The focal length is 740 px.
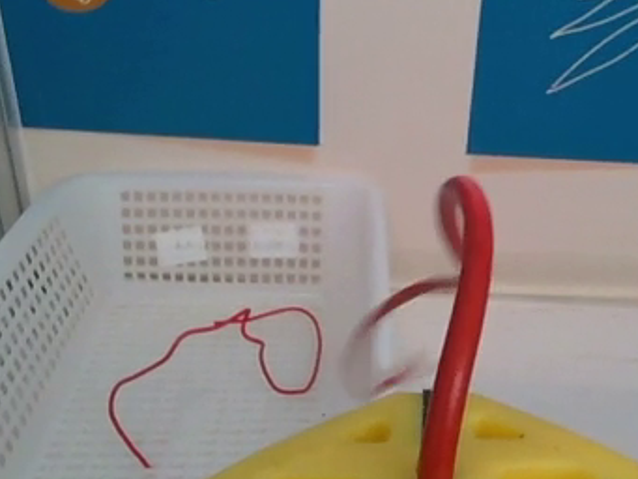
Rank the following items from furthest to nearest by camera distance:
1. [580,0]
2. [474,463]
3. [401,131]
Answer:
[401,131] > [580,0] > [474,463]

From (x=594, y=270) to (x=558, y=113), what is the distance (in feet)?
0.53

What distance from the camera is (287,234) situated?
2.057 feet

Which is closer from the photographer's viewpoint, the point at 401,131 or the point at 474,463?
the point at 474,463

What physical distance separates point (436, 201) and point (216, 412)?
24.5cm

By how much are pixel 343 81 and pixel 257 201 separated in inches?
4.82

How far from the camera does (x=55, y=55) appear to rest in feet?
1.99

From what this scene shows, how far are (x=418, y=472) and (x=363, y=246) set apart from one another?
19.50 inches

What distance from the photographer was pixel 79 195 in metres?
0.61

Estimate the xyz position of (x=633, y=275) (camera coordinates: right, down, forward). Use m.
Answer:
(0.287, 0.035, 0.649)

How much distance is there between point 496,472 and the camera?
0.237 ft

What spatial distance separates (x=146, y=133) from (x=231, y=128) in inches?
2.81

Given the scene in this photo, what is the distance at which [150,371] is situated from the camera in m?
0.57

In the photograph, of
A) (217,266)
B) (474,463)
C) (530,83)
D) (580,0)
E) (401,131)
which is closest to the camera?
(474,463)

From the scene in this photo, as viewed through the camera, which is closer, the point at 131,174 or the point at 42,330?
the point at 42,330

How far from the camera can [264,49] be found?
57.9 cm

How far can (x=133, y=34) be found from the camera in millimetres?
587

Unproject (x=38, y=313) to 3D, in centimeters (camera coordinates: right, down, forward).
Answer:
(-19.3, 5.0, 55.2)

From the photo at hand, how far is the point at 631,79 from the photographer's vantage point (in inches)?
21.66

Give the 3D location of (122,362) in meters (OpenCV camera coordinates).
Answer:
(-0.143, 0.089, 0.582)

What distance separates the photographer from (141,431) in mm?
524

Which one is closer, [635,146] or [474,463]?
[474,463]
